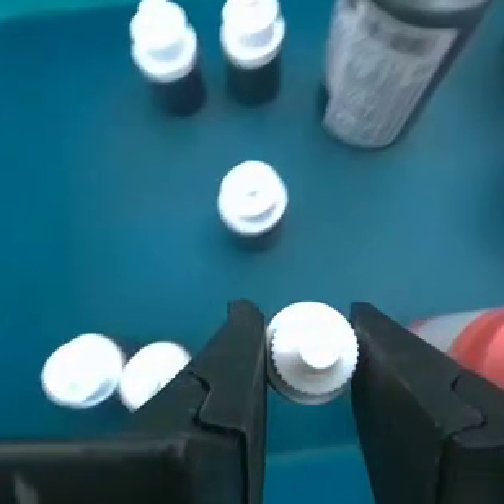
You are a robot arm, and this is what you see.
Find the true width of the small white cap @ <84, 364>. Measure in centimeters. Digits only.
1.9

How far is the small white cap @ <84, 364> from me, looking through this camera? Measure in centimeters. Digits only.
12.5

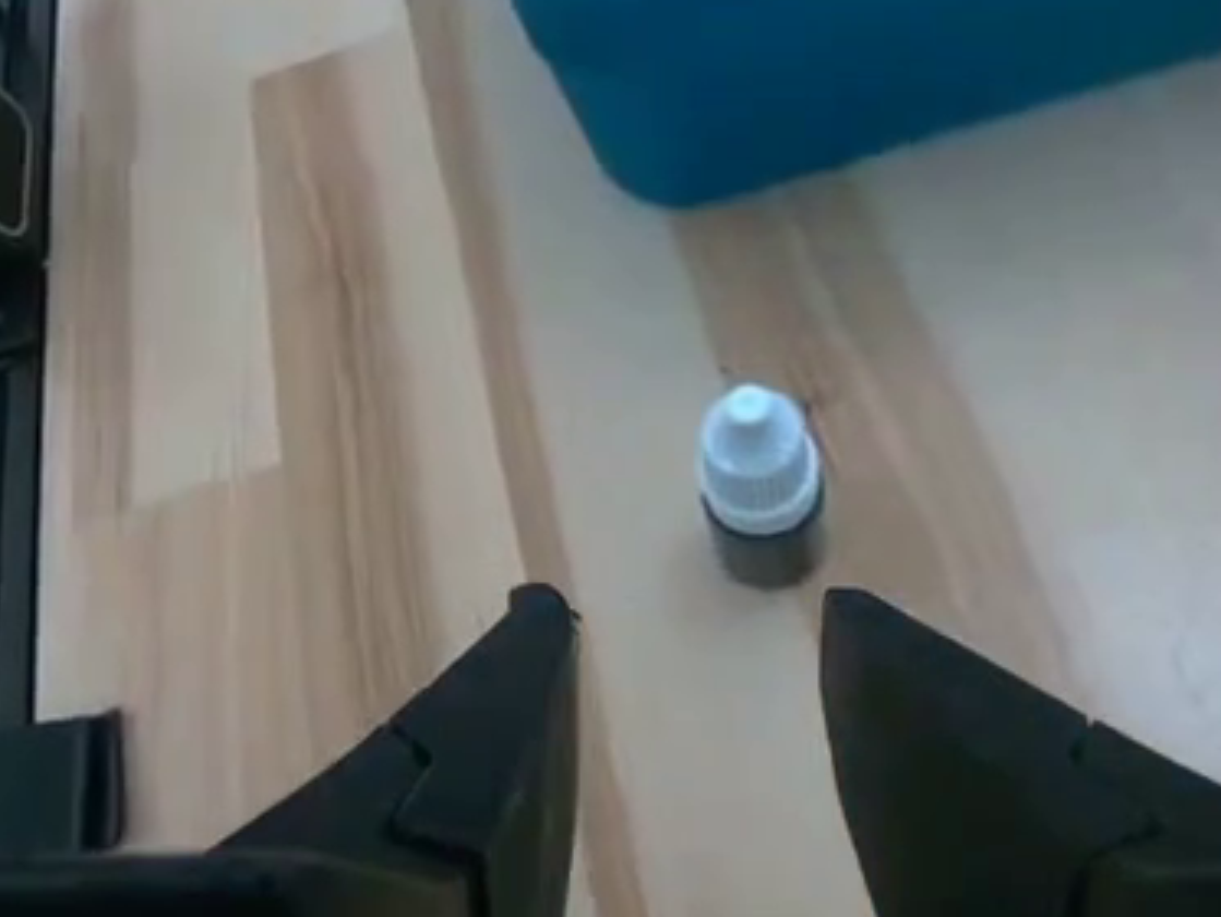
How far is the blue rectangular plastic tray @ <767, 40> from me, looking through this camera? Measure in centimeters. Digits only.
17.6

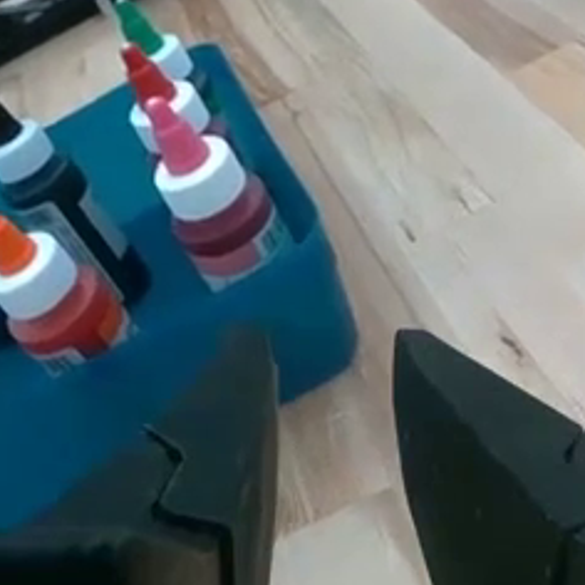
How far is the small bottle @ <231, 229> from me, looking through this camera? Measure in centimeters. Digits only.
25.6

